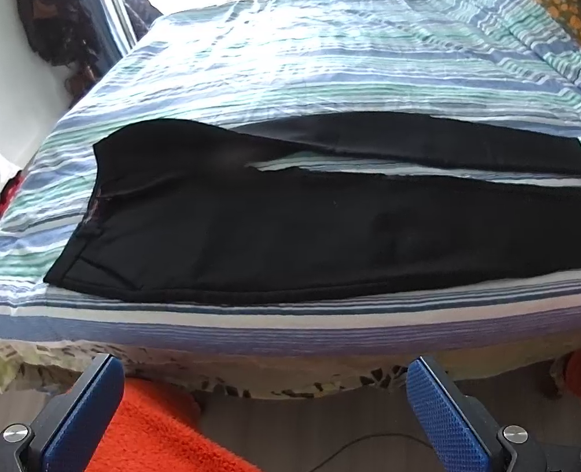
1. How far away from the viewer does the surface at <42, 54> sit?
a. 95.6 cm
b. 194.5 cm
b. 194.5 cm
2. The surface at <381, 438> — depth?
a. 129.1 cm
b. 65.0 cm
b. 65.0 cm
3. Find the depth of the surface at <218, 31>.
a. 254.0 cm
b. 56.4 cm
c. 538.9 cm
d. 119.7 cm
d. 119.7 cm
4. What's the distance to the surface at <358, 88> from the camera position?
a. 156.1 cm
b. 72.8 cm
b. 72.8 cm
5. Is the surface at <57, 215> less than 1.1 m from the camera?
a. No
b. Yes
b. Yes
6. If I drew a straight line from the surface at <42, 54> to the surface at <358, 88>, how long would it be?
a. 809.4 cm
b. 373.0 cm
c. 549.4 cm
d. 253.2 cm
d. 253.2 cm
